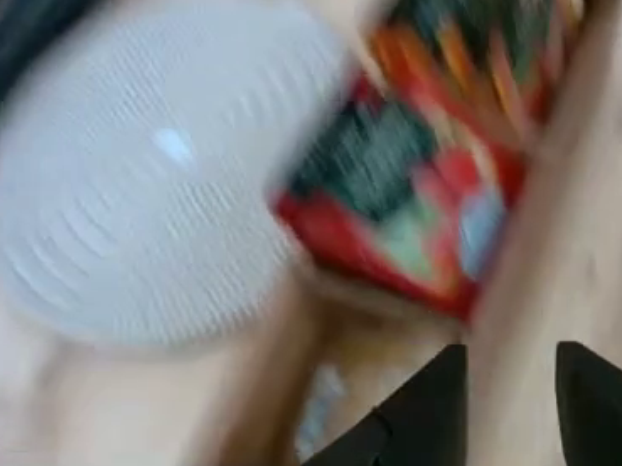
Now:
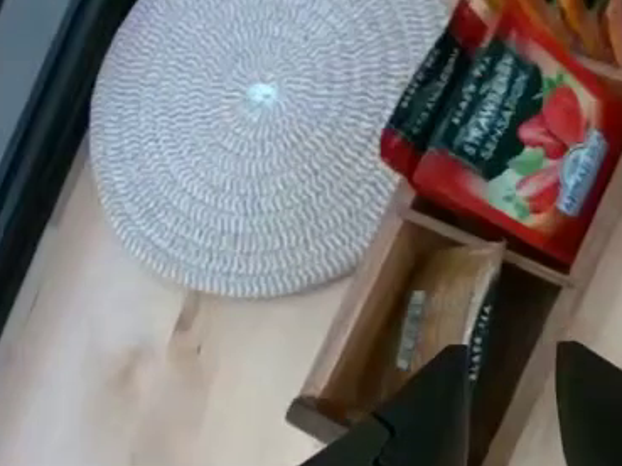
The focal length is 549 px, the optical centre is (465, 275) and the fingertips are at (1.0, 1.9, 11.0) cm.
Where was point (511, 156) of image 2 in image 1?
[401, 206]
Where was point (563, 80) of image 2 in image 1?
[458, 139]
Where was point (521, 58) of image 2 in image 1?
[414, 114]
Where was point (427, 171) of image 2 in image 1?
[314, 215]
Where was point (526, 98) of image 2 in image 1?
[418, 152]
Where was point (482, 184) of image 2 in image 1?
[369, 232]
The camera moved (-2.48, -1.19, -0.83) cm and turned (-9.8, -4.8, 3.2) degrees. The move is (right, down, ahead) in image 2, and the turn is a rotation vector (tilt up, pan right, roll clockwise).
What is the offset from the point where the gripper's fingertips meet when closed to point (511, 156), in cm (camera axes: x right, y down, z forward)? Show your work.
Match in image 1: (401, 206)
Lens distortion: small
Without the rotation = (401, 206) rotated by (9.8, 4.8, -3.2) degrees = (439, 111)
Shift in x = 439 − 511 = -72 px
Pixels from centre = 439 − 465 = -26 px
Depth = (focal length × move right − pixels from centre × move ahead) ÷ shift = (549 × (-2.48) − (-26) × (-0.83)) ÷ (-72) = (-1361.52 − 21.58) ÷ (-72) = -1383.1 ÷ (-72) = 19.2 cm
Right of the camera = (x − centre x) × depth ÷ focal length = (511 − 465) × 19.2 ÷ 549 = 1.6 cm
Down from the camera = (y − centre y) × depth ÷ focal length = (156 − 275) × 19.2 ÷ 549 = -4.2 cm
Offset = (right, down, depth) − fingertips = (1.6, -4.2, 19.2) − (1.0, 1.9, 11.0) = (0.6, -6.1, 8.2) cm
Between the fingers? no
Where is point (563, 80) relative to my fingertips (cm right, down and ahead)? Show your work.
Match in image 1: (458, 139)
Lens distortion: small
Without the rotation = (458, 139) rotated by (9.8, 4.8, -3.2) degrees = (494, 33)
Shift in x = 494 − 563 = -69 px
Pixels from centre = 494 − 465 = 29 px
Depth = (focal length × move right − pixels from centre × move ahead) ÷ shift = (549 × (-2.48) − 29 × (-0.83)) ÷ (-69) = (-1361.52 − (-24.07)) ÷ (-69) = -1337.45 ÷ (-69) = 19.4 cm
Right of the camera = (x − centre x) × depth ÷ focal length = (563 − 465) × 19.4 ÷ 549 = 3.5 cm
Down from the camera = (y − centre y) × depth ÷ focal length = (80 − 275) × 19.4 ÷ 549 = -6.9 cm
Offset = (right, down, depth) − fingertips = (3.5, -6.9, 19.4) − (1.0, 1.9, 11.0) = (2.5, -8.8, 8.4) cm
Between the fingers? no
